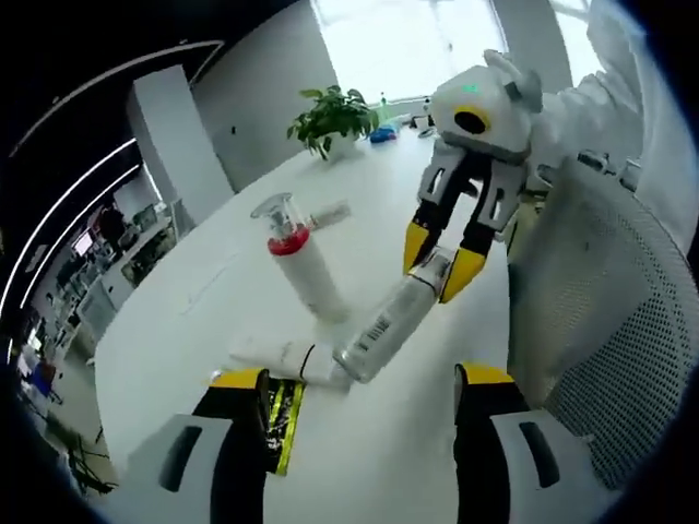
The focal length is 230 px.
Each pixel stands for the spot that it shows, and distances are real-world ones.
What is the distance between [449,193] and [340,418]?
237 mm

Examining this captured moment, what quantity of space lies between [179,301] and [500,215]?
64.3 cm

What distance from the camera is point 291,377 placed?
0.756ft

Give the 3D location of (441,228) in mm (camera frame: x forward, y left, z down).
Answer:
(192, -76, -30)

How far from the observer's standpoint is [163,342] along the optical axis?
1.166 ft

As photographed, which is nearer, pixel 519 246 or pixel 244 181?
pixel 519 246

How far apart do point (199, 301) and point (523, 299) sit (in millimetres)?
582

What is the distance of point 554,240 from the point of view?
0.180 meters

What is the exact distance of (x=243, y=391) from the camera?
77 millimetres

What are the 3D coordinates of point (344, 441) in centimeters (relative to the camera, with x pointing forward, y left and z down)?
(17.5, 1.0, 17.1)

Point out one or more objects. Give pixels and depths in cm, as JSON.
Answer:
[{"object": "small white tube", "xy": [286, 358], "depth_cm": 23.6}, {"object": "taller white bottle", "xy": [304, 268], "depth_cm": 23.2}]

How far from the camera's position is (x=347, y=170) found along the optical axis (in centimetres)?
78.2

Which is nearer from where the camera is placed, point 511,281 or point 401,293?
point 401,293

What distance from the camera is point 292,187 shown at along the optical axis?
0.829m

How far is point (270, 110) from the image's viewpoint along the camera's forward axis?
2353mm

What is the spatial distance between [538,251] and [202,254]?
80.7cm

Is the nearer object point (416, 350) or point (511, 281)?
point (416, 350)

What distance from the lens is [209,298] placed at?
1.390 ft
